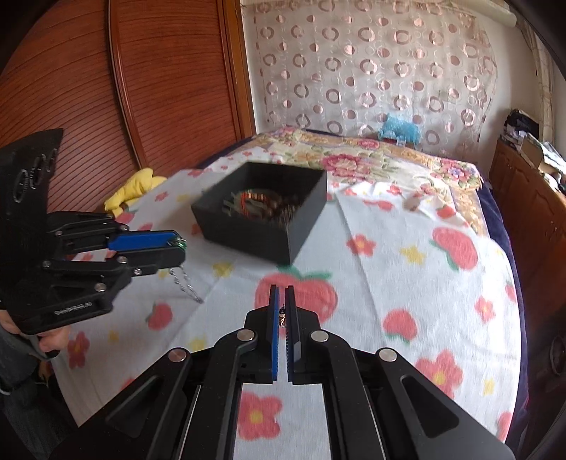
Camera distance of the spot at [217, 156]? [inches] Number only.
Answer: 42.7
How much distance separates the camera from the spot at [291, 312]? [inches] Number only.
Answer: 3.7
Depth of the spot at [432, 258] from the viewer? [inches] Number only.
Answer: 8.5
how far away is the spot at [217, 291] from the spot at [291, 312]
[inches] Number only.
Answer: 5.7
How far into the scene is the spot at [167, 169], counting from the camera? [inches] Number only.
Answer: 36.4
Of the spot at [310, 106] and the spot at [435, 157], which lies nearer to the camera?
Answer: spot at [435, 157]
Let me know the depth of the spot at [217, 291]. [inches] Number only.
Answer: 8.6
